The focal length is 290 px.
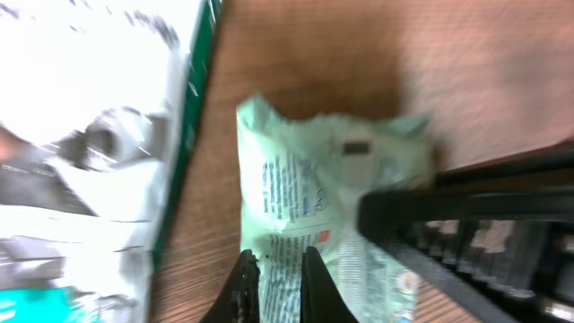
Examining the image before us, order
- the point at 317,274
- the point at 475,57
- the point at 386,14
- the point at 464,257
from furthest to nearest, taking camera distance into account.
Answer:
the point at 475,57
the point at 386,14
the point at 464,257
the point at 317,274

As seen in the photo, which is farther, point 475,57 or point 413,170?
point 475,57

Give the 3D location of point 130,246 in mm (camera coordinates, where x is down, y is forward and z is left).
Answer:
(27, 92, 50)

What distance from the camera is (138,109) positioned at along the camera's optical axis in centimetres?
8.6

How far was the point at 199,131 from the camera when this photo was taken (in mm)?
107

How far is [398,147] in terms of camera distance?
114mm

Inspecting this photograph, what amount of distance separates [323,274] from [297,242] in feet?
0.097

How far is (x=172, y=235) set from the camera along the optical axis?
0.110m

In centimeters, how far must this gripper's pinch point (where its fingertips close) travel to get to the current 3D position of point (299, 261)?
0.9

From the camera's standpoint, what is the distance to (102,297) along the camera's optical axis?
9.0 centimetres

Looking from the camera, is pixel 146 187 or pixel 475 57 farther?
pixel 475 57

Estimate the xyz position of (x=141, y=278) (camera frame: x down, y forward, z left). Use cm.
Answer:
(3.9, 9.7, 4.9)

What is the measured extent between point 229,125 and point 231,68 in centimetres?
2.1

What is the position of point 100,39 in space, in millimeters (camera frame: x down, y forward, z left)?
(-34, 79, 51)

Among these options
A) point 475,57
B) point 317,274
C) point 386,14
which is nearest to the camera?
point 317,274

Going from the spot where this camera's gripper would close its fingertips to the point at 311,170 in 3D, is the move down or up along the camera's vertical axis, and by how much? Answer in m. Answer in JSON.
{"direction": "up", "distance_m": 0.031}

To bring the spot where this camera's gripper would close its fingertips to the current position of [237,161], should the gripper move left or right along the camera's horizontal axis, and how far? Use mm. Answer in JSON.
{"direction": "left", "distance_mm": 19}

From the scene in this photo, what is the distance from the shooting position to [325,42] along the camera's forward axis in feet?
0.387

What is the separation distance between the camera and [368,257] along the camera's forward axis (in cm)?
11.5

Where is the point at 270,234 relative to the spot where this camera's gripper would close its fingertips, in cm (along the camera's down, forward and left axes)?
(-0.9, 0.5, 0.5)

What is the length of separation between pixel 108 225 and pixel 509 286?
0.410 feet

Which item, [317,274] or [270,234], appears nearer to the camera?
[317,274]

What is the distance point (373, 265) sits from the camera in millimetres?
115

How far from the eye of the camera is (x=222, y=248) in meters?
0.118

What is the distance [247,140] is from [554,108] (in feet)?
0.662

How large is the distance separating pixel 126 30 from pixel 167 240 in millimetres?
72
